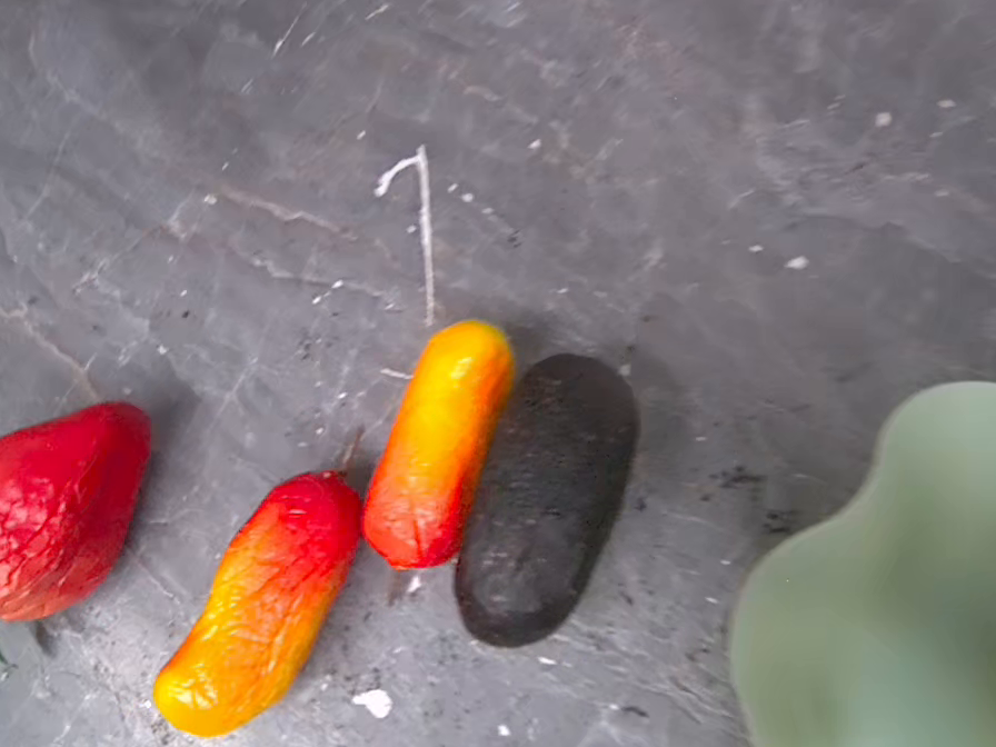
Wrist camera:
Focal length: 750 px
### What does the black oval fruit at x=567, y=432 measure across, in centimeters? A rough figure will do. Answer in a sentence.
The real width of the black oval fruit at x=567, y=432 is roughly 4 cm.

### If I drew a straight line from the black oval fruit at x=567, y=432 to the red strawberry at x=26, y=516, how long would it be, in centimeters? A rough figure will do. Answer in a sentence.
Measured point to point, the black oval fruit at x=567, y=432 and the red strawberry at x=26, y=516 are 17 cm apart.

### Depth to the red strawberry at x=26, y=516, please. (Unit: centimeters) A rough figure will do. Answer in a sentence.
The red strawberry at x=26, y=516 has a depth from the camera of 23 cm.

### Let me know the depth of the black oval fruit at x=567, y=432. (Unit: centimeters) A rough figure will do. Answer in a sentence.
Along the camera's viewing axis, the black oval fruit at x=567, y=432 is 23 cm out.

